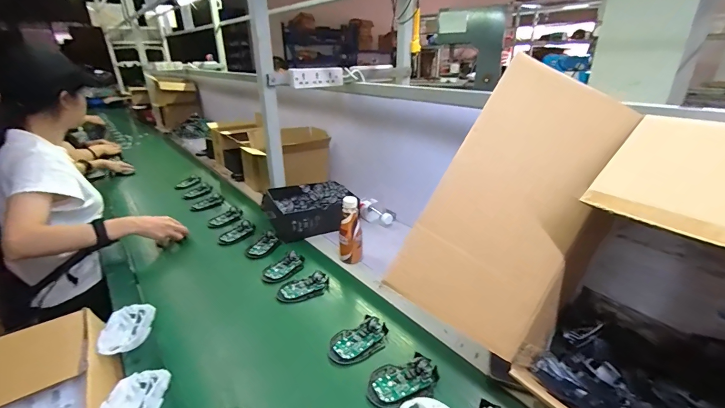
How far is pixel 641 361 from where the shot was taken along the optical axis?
44.0 cm

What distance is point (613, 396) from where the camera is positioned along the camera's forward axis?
39.5 cm

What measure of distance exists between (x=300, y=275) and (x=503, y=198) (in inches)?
20.25

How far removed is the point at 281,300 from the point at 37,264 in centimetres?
71.6

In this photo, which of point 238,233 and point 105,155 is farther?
point 105,155

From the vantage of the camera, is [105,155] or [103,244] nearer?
[103,244]

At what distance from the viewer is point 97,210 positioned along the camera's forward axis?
3.217ft

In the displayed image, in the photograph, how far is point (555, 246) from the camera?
1.362ft

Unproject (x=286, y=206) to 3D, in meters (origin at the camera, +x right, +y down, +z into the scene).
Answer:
(-0.222, 0.008, 0.990)

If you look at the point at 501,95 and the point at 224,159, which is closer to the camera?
the point at 501,95

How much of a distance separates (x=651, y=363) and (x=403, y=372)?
12.88 inches

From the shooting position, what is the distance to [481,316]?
425 millimetres

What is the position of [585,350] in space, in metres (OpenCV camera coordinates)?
(0.291, 0.190, 0.445)

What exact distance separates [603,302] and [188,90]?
250.3 centimetres

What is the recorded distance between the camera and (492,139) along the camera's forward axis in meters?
0.43

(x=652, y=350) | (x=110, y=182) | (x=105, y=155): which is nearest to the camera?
(x=652, y=350)

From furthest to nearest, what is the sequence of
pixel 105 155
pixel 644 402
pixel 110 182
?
pixel 105 155 > pixel 110 182 > pixel 644 402

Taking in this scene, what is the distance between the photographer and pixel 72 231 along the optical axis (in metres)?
0.81

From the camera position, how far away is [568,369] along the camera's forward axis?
429 mm

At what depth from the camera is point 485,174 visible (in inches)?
17.01

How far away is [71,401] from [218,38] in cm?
235.2

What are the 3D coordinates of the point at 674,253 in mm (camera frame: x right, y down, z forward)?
(411, 65, 450)

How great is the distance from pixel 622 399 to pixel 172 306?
80.7 cm
